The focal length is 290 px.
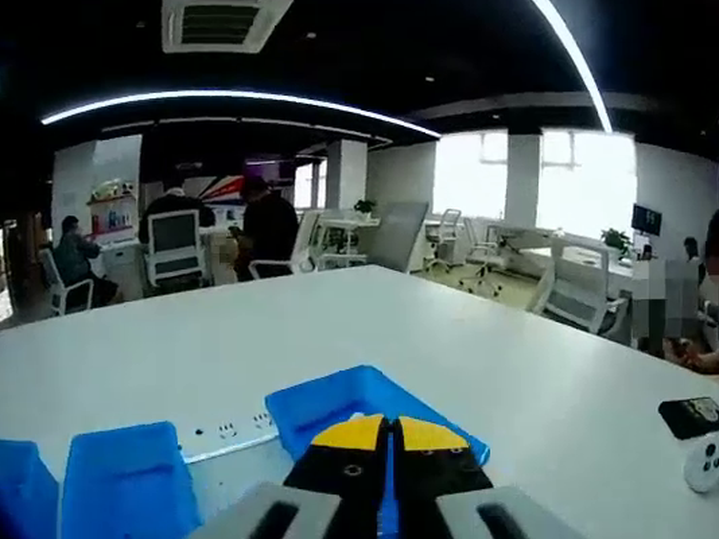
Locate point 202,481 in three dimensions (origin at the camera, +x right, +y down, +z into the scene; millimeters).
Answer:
(-147, 183, 172)

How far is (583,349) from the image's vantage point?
401 millimetres

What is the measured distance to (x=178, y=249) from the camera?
1926mm

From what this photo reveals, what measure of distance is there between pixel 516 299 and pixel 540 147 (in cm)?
256.0

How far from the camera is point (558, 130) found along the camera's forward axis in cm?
324.2

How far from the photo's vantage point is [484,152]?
424.3 centimetres

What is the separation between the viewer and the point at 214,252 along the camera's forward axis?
2.201 metres

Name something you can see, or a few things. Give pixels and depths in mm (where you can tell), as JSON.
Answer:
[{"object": "black phone", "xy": [694, 418]}, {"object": "white table", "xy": [373, 330], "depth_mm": 509}, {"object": "white controller", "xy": [708, 465]}, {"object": "blue bin", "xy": [358, 406], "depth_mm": 290}]

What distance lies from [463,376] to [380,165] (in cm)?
586.2

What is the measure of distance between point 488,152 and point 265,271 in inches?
162.85

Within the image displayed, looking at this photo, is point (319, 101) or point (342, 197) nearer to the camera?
point (319, 101)

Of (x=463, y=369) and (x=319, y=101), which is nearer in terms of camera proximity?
(x=463, y=369)

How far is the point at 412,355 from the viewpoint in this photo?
1.384 feet

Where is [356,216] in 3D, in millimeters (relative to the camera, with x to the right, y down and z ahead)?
(-57, -821, 4353)

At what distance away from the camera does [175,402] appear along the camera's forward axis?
0.273m

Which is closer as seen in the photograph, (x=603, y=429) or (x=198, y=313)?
(x=603, y=429)

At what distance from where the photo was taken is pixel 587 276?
1332 millimetres

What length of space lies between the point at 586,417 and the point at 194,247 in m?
2.433
